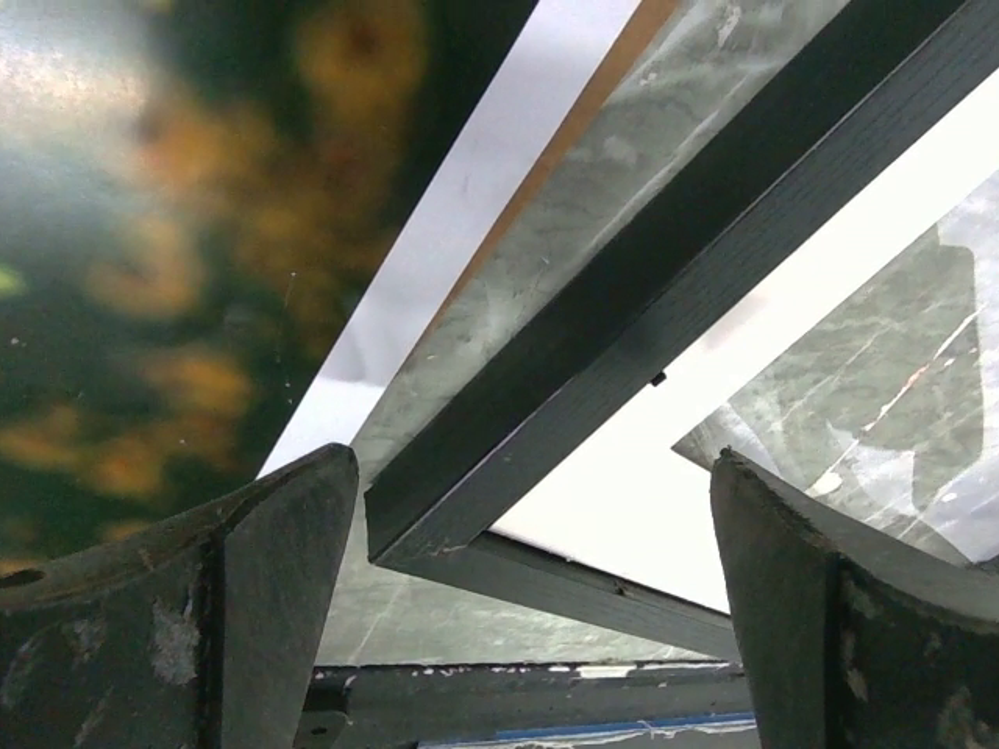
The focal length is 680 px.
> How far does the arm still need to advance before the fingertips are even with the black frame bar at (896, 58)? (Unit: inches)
1.9
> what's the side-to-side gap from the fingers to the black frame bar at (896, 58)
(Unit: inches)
right by 2.8
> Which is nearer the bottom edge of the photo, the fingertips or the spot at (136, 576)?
the spot at (136, 576)
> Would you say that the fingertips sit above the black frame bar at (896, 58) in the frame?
no
